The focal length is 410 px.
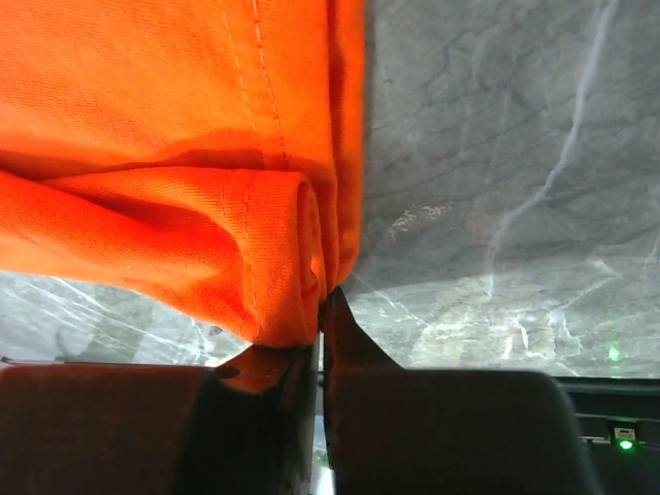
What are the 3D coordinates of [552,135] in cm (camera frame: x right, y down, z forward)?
(3.9, -2.0, 7.3)

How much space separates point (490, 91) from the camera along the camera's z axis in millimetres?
68

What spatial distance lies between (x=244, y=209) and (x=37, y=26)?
4.9cm

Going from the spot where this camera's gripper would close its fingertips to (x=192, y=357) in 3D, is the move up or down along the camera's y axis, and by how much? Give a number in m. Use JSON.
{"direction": "down", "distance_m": 0.068}

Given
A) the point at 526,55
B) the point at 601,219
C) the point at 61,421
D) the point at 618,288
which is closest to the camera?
the point at 61,421

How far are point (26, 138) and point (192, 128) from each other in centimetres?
4.7

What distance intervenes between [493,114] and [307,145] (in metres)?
0.04

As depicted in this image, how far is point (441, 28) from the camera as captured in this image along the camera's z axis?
6.1cm

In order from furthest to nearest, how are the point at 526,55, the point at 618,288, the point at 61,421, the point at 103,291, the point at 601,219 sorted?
the point at 103,291 → the point at 618,288 → the point at 601,219 → the point at 526,55 → the point at 61,421

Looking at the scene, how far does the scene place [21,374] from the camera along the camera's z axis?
3.4 cm

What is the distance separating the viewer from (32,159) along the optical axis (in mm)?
104

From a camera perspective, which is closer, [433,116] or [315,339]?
[433,116]

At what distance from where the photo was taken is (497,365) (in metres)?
0.18

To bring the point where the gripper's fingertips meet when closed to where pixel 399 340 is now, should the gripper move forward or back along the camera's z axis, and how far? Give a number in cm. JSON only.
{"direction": "forward", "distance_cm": 3.2}

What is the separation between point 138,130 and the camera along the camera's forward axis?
8.9cm

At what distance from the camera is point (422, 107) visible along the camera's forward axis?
7.4 cm

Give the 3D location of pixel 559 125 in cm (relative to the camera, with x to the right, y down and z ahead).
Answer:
(3.9, -2.1, 7.1)

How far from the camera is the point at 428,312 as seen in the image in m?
0.15

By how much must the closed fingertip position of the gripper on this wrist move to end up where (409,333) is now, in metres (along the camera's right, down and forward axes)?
(0.036, 0.019, 0.022)

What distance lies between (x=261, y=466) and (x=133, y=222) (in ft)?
0.25

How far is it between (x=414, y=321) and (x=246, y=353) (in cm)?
8.6

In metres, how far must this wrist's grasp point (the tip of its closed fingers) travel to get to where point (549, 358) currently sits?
0.10

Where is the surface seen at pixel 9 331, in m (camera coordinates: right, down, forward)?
(-0.342, 0.089, 0.417)

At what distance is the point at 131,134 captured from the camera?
9.1cm

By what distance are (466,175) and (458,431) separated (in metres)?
0.07

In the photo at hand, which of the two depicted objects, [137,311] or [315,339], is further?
[137,311]

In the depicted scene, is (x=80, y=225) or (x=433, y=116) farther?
(x=80, y=225)
